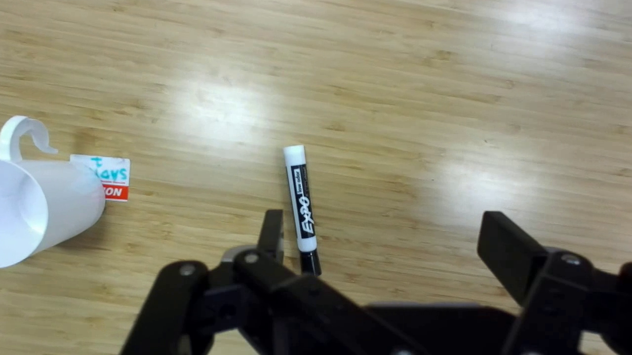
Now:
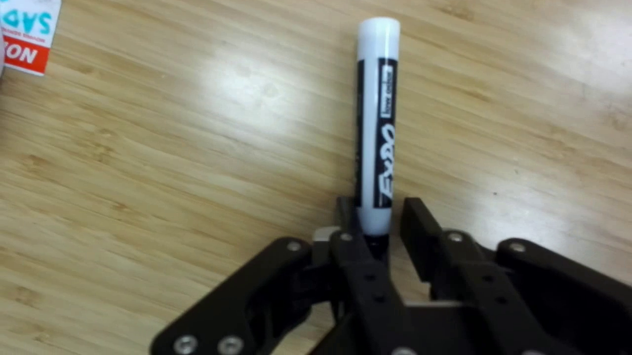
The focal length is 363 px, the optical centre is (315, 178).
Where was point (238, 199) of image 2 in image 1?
[242, 244]
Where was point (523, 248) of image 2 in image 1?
on the gripper
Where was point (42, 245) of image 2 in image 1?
[142, 288]
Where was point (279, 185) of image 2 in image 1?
hidden
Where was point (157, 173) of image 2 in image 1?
[197, 239]
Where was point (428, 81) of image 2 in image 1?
[328, 165]
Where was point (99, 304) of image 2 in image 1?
hidden
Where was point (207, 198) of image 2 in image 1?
[226, 247]
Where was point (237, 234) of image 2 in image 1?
hidden
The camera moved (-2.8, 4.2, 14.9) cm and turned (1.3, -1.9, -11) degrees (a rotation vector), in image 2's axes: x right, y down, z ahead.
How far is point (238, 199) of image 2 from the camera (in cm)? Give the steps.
Match in image 1: (242, 244)
Lens distortion: small
Corrected for the turn = (242, 244) rotated by (-1.3, 1.9, 11) degrees = (242, 238)
Shift in y = 238 - 199 = 39 px
Pixels from centre = 238 - 178 = 60 px
Depth = (focal length · move down - pixels from centre · move ahead) / shift = (363 · 4.2 - 60 · 14.9) / 39 = (1524.6 - 894) / 39 = 630.6 / 39 = 16.2 cm
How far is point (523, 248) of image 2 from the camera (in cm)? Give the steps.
Match in image 1: it moves with the camera, so can't triangulate
Estimated depth ≈ 11.9 cm
